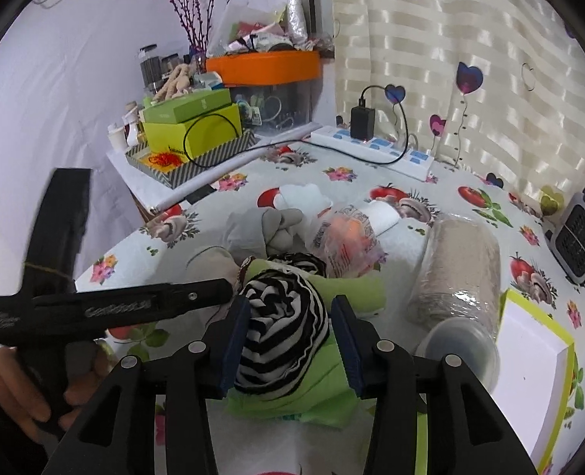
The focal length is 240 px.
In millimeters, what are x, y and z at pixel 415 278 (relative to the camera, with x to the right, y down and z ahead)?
(131, 42, 224)

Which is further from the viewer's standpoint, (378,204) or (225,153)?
(225,153)

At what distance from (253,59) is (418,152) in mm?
387

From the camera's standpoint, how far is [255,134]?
542mm

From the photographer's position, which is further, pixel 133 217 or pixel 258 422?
pixel 133 217

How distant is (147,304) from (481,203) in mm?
477

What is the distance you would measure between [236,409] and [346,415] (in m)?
0.079

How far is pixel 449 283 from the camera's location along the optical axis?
0.150 meters

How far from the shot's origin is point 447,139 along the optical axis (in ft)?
1.283

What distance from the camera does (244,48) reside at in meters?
0.381

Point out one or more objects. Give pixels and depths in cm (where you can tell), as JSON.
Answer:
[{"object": "white power strip", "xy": [374, 148], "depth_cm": 40.4}, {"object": "striped cream curtain", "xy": [481, 100]}, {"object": "small grilled heater", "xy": [577, 238]}, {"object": "worktop", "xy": [435, 200], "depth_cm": 32.4}, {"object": "black charger", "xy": [363, 122], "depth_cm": 40.1}, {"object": "chevron-patterned tray", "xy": [203, 159], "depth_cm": 41.3}]

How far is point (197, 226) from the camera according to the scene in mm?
305

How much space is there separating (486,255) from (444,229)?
0.179 ft

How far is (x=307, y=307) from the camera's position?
130mm

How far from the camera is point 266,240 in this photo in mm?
218

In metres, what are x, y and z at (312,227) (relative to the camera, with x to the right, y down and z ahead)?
(0.019, -0.010, 0.228)

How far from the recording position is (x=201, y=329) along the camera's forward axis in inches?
7.75

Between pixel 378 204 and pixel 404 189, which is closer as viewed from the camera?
pixel 378 204
